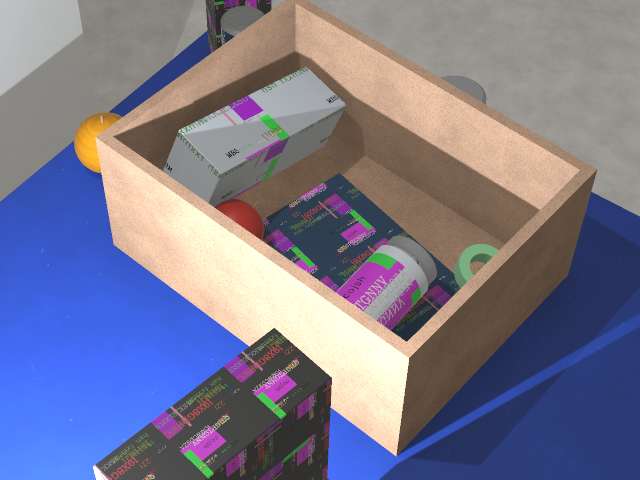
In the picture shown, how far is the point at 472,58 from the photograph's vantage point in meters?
2.514

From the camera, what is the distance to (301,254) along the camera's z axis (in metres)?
1.339

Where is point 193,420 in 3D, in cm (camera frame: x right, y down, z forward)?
(-8.7, 12.4, 85.9)

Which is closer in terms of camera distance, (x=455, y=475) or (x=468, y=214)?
(x=455, y=475)

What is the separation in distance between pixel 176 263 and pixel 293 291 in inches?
7.40

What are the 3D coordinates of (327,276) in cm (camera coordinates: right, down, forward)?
(0.8, 3.9, 132.0)

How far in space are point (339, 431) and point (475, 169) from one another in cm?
32.3

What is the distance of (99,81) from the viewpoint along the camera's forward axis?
2451mm

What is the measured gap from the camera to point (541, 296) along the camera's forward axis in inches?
52.10

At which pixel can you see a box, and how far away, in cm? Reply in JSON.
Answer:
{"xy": [254, 137], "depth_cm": 131.1}

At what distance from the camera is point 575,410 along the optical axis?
4.110 feet

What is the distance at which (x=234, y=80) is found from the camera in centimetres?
136.9

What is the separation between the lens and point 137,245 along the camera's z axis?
133.5cm

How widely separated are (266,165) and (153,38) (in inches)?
49.81

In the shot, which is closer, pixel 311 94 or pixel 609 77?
pixel 311 94

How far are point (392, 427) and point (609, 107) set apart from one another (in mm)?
1411

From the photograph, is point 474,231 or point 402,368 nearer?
point 402,368

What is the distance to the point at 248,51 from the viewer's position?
53.54 inches
